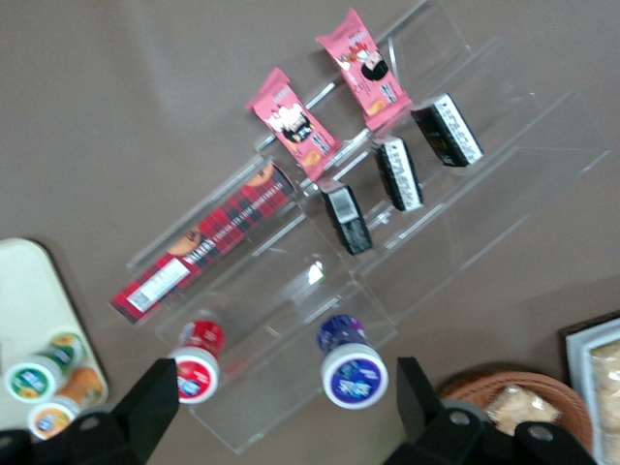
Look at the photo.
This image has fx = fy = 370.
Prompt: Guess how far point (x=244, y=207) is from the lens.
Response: 39.6cm.

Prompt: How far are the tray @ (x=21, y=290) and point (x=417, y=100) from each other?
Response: 59.4cm.

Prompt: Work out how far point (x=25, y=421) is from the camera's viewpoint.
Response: 54.6cm.

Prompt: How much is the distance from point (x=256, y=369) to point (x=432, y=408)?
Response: 49.8cm.

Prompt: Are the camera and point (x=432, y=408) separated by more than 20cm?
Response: No.

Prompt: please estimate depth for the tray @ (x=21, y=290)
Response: 50.4cm.

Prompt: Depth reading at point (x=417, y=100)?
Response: 49.6cm.

